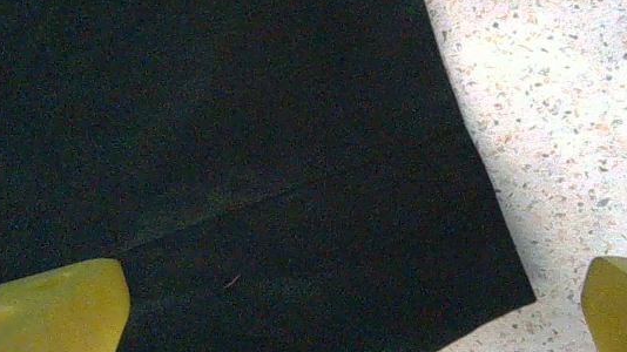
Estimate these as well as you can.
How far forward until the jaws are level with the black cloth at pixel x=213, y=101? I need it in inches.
5.5 in
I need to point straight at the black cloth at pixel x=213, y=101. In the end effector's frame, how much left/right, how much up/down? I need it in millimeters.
left by 69 mm, down by 24 mm
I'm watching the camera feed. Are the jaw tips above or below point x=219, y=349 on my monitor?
above
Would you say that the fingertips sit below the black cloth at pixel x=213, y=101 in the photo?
yes
